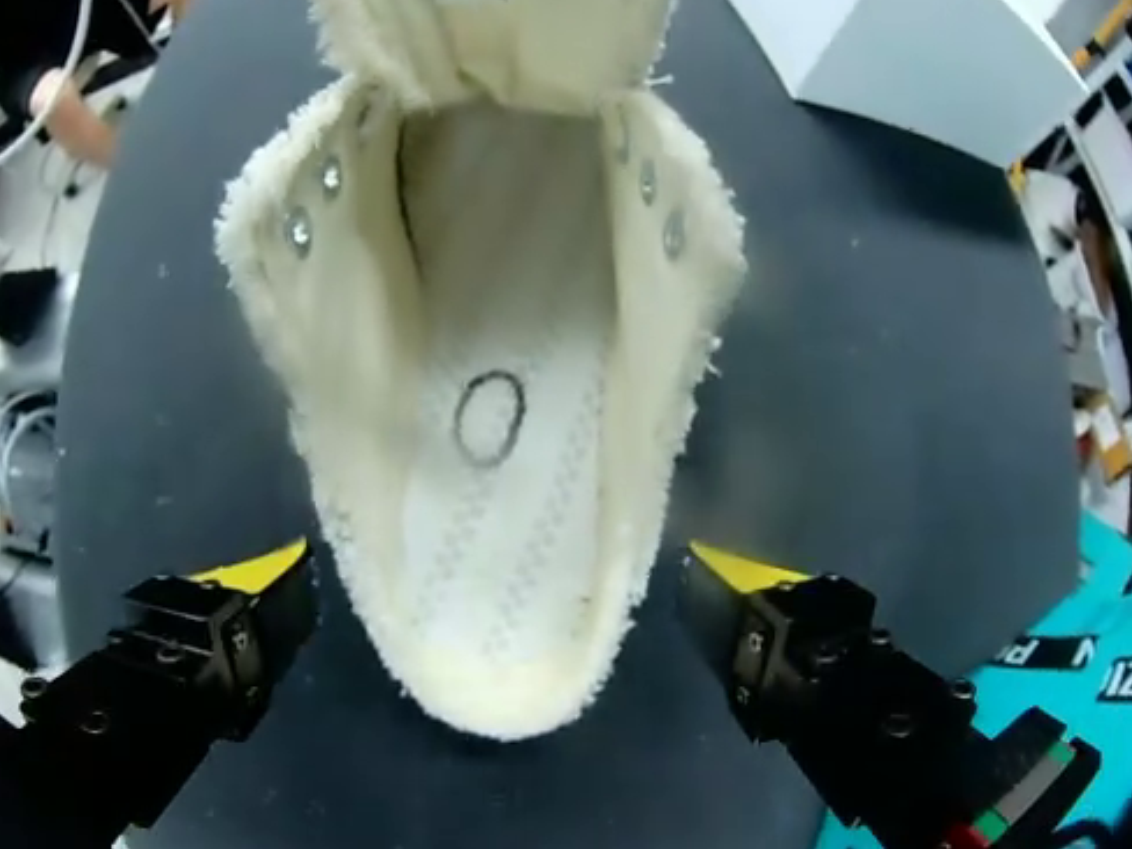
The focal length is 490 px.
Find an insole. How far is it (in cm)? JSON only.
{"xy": [504, 186], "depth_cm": 18.2}
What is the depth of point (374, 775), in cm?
13.5
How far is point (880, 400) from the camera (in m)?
0.175
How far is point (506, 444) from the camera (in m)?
0.157
